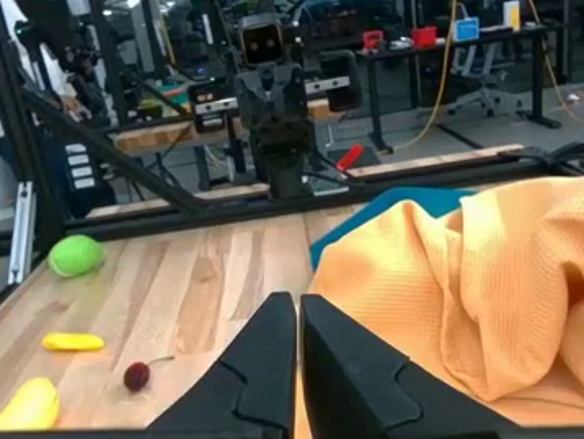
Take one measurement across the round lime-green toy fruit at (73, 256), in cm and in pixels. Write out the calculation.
Real size ~ 6.5 cm
Endpoints: (51, 268), (99, 244)
Apparent size = sqrt((99 - 51)**2 + (268 - 244)**2) = 54 px
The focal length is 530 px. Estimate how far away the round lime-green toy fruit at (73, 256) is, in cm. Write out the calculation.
Depth = focal length * real size / apparent size = 530 * 6.5 / 54 = 63.8 cm
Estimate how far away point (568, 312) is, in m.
0.315
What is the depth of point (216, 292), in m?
0.566
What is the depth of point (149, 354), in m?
0.471
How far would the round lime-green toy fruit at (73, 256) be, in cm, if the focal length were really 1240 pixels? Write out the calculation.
Depth = focal length * real size / apparent size = 1240 * 6.5 / 54 = 149.3 cm
